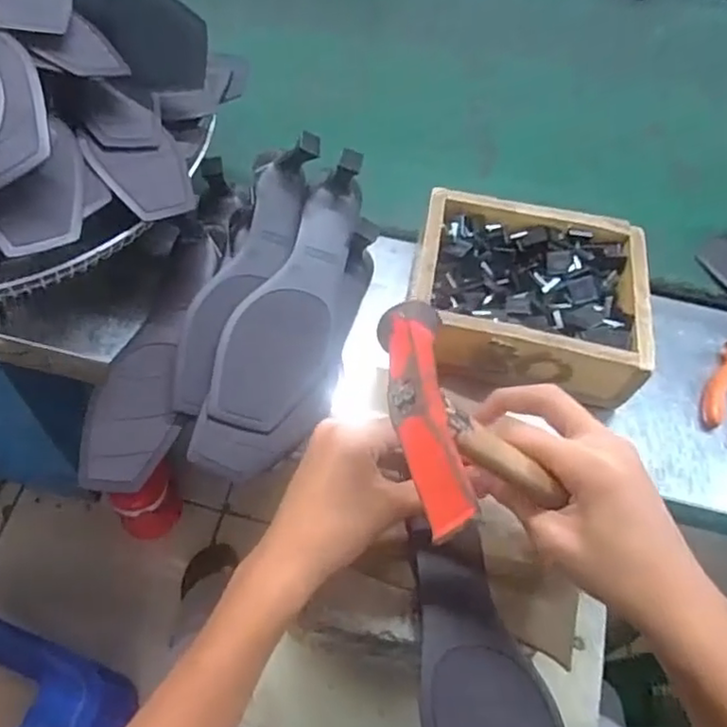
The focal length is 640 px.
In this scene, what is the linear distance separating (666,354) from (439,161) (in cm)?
30.9

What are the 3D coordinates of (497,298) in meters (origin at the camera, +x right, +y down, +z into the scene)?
(0.108, -0.054, 0.540)

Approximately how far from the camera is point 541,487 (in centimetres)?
35.0

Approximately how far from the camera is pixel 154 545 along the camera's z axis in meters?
1.084

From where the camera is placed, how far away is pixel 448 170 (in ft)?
2.340

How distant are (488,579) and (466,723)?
0.083 metres

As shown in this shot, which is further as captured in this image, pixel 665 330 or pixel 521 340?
pixel 665 330

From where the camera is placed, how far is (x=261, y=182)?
1.707 feet

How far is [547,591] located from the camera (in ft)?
1.404

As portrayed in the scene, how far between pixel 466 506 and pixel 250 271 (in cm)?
29.5

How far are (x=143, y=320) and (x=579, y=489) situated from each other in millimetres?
356

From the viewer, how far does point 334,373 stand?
20.05 inches

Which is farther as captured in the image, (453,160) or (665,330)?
(453,160)

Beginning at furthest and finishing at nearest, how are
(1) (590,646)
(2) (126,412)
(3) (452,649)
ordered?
1. (1) (590,646)
2. (2) (126,412)
3. (3) (452,649)

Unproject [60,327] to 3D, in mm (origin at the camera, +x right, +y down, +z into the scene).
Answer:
(-256, -30, 515)

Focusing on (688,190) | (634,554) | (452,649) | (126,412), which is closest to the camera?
(634,554)

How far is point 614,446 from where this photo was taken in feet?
1.144

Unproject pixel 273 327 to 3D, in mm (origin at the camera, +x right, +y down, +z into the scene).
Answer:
(-72, -28, 497)

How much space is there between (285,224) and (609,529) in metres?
0.330

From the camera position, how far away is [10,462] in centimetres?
113.7

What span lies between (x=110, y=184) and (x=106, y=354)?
0.440 ft

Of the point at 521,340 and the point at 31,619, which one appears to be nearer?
the point at 521,340

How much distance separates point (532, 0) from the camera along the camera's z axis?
883 mm
